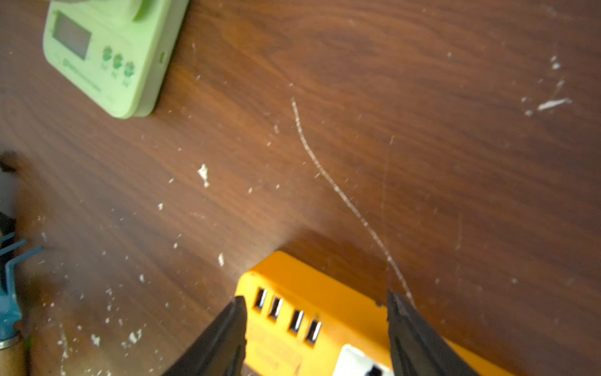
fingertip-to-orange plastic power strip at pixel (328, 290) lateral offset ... 0.9 centimeters to the right
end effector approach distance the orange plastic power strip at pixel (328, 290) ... 1.9 centimeters
